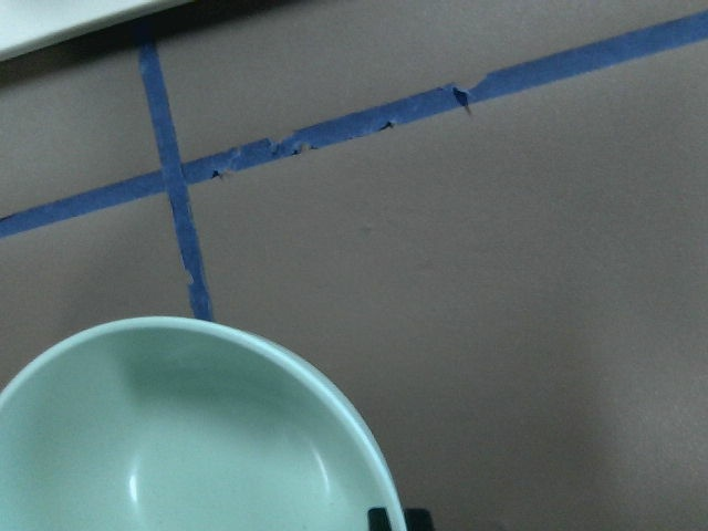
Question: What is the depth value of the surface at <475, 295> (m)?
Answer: approx. 0.196 meters

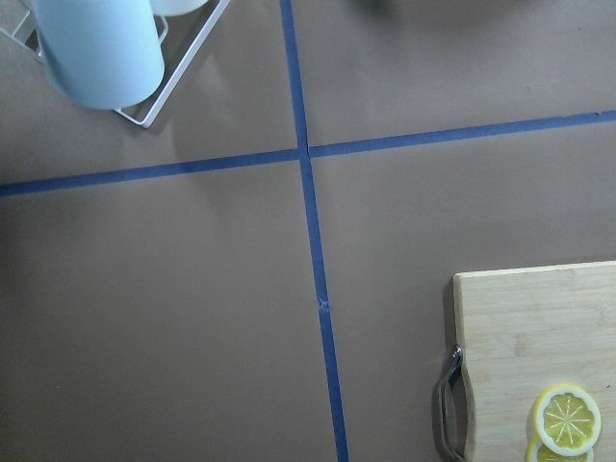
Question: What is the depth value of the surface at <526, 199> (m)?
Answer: approx. 0.401 meters

